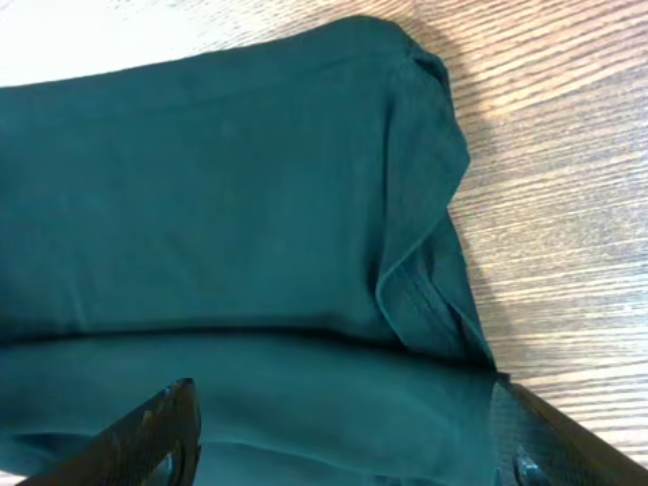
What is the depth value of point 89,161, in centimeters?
25.3cm
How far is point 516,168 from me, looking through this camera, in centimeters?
17.9cm
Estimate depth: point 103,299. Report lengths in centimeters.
27.2cm
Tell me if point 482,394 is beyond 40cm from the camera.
Nope
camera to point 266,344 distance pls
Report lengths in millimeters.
227mm
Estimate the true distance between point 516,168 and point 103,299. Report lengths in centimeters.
24.2cm
